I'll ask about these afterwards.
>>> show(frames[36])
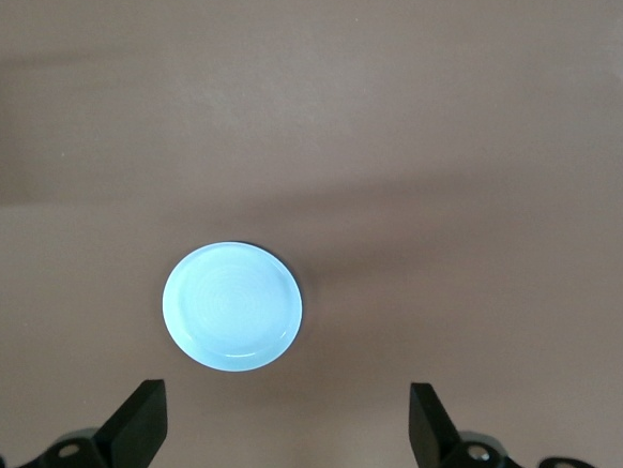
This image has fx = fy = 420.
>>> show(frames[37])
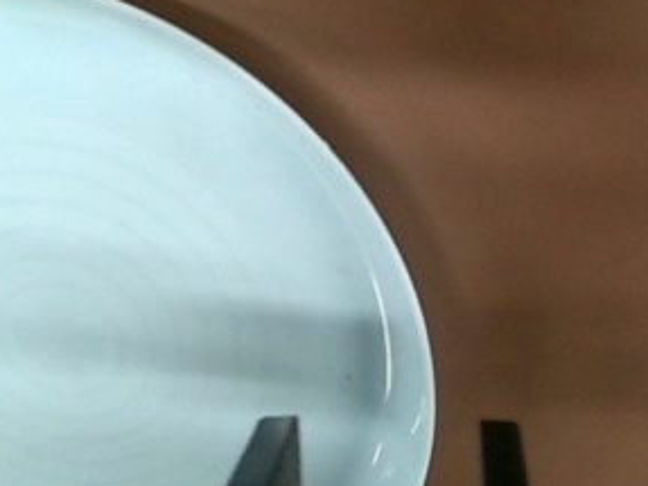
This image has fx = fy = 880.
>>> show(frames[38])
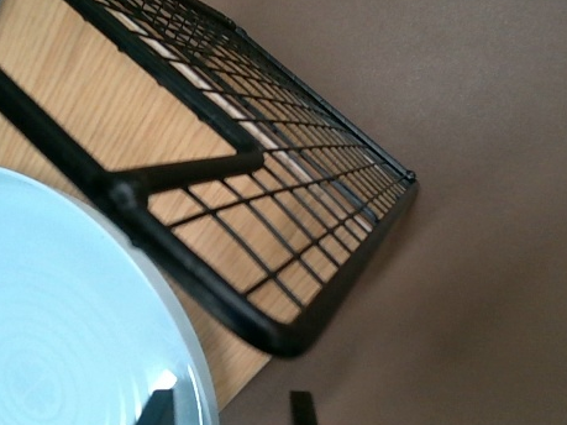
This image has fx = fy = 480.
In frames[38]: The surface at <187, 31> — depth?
19 cm

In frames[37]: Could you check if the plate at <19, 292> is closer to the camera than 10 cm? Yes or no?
no

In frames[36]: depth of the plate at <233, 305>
57 cm

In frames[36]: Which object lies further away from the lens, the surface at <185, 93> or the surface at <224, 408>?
the surface at <224, 408>

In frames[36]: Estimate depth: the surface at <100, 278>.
56 cm

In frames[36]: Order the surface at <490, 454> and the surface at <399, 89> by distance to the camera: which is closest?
the surface at <490, 454>

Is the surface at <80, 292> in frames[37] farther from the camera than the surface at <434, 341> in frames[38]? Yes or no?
no

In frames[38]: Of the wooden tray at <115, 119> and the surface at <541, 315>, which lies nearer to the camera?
the wooden tray at <115, 119>

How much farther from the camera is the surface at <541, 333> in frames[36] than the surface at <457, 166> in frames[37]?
39 cm

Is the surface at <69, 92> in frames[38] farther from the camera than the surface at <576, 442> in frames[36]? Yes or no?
no

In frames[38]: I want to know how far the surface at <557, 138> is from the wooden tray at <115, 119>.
23 cm

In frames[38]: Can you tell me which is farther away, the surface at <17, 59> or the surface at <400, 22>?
the surface at <400, 22>

